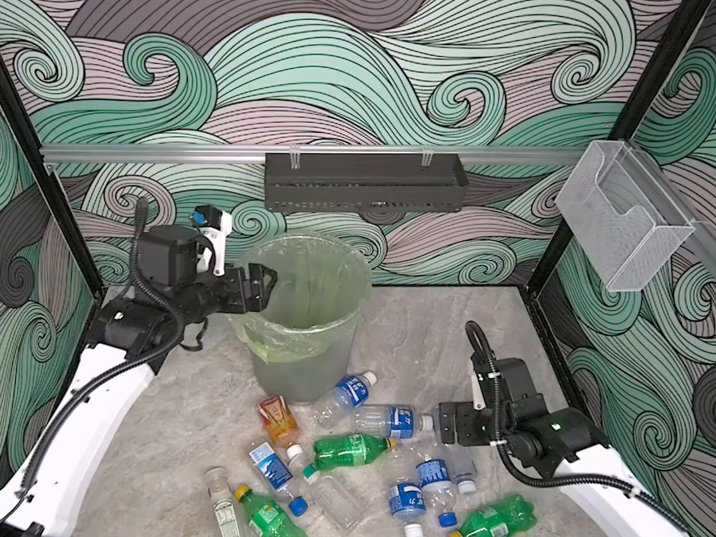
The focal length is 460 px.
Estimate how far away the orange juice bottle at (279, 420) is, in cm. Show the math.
Opposite edges: (265, 396), (293, 445)
Real size ≈ 11.4 cm
Size in the image = √((293 − 265)² + (445 − 396)²) = 56 px
Distance from the camera = focal length × real size ÷ size in the image = 460 × 11.4 ÷ 56 = 93.6 cm
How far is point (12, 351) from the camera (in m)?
0.919
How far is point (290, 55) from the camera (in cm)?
84.4
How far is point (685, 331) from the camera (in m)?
0.803
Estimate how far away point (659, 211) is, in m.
0.813
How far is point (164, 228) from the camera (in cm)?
54.6
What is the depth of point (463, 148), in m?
0.969
